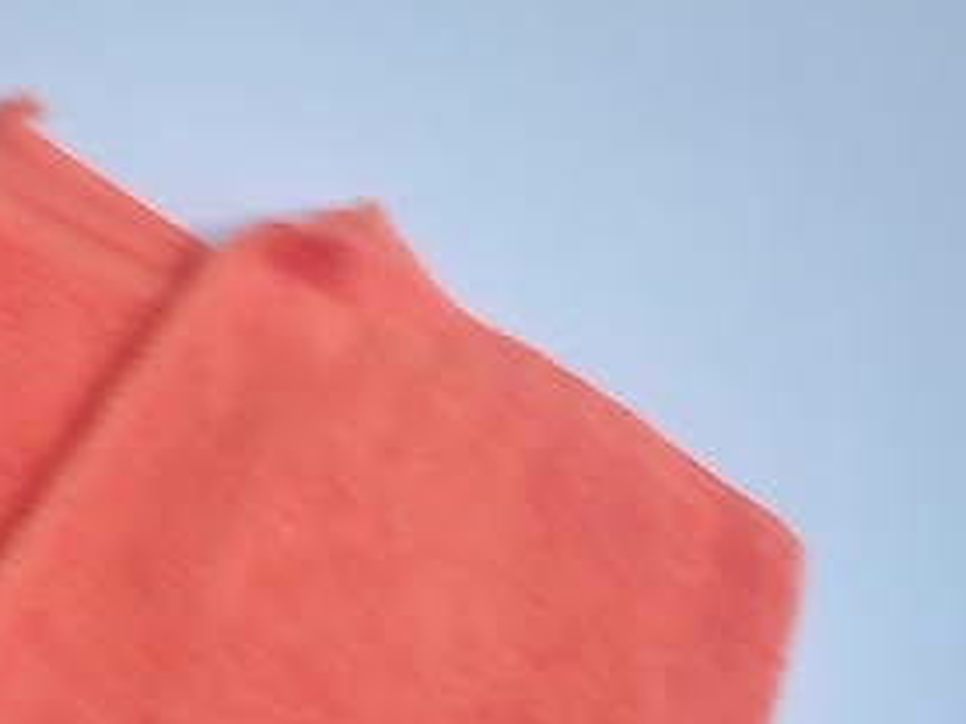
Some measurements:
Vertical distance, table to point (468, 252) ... 0 millimeters
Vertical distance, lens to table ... 220 millimeters
